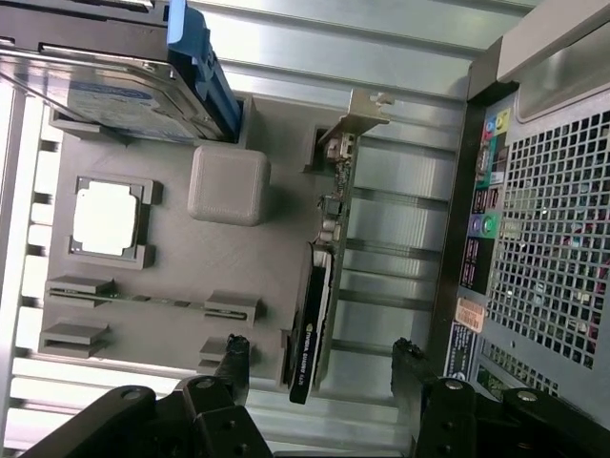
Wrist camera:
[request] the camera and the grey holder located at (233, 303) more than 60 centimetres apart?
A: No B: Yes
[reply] A
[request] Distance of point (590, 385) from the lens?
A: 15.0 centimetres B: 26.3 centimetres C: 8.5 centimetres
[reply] A
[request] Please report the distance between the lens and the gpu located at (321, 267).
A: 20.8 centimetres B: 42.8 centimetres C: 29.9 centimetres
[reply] A
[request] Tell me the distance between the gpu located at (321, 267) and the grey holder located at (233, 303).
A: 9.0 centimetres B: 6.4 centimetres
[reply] A
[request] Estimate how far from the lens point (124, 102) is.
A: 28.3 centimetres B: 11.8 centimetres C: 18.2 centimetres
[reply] C
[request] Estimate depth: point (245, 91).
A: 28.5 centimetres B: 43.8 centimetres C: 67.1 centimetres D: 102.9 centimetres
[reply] A
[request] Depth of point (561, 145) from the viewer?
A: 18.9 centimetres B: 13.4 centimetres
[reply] A
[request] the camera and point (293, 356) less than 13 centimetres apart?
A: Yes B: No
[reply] B
